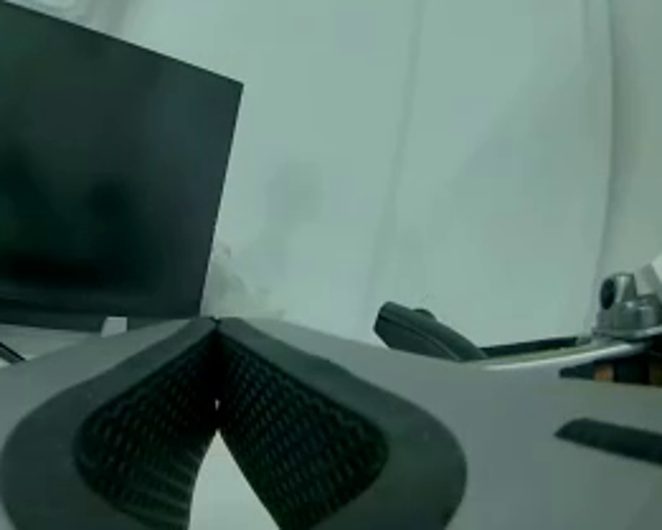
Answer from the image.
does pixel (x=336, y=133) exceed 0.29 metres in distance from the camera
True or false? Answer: True
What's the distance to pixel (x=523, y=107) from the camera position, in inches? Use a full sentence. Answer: Pixel (x=523, y=107) has a depth from the camera of 19.2 inches.
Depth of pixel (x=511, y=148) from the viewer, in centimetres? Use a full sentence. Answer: Seen from the camera, pixel (x=511, y=148) lies at a depth of 50.2 centimetres.
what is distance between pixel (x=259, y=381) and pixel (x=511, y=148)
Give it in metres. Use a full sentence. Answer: Taking depth into account, pixel (x=259, y=381) and pixel (x=511, y=148) are 0.513 metres apart.
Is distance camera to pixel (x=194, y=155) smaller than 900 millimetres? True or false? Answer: True
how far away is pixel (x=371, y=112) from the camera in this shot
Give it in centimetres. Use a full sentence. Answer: The estimated depth of pixel (x=371, y=112) from the camera is 65.7 centimetres.
